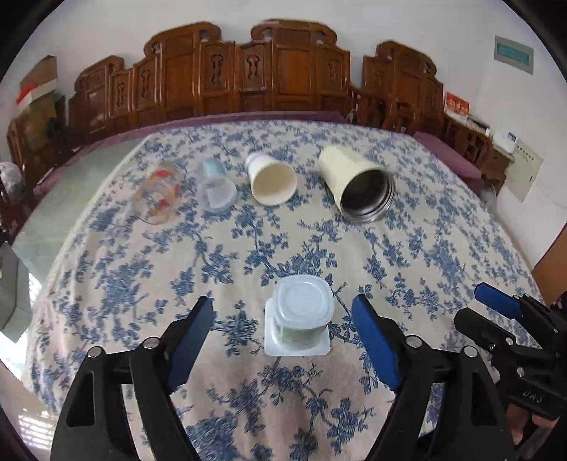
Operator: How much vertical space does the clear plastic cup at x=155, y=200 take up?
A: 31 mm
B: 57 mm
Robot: B
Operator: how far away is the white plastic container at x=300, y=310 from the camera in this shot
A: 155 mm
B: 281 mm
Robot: A
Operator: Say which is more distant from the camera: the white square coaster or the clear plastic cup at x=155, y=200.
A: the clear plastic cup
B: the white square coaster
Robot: A
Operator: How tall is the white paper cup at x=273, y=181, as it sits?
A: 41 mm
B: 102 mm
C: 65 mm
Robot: C
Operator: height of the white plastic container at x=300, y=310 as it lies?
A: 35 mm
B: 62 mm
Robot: B
